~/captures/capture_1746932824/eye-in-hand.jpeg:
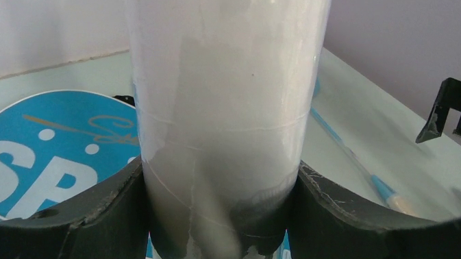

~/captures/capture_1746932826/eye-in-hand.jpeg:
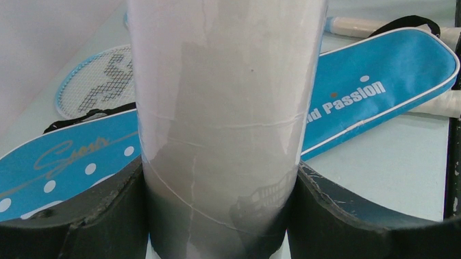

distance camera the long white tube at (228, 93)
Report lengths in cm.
7.6 centimeters.

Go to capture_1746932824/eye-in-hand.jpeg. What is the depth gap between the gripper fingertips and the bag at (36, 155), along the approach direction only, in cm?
14.7 centimeters.

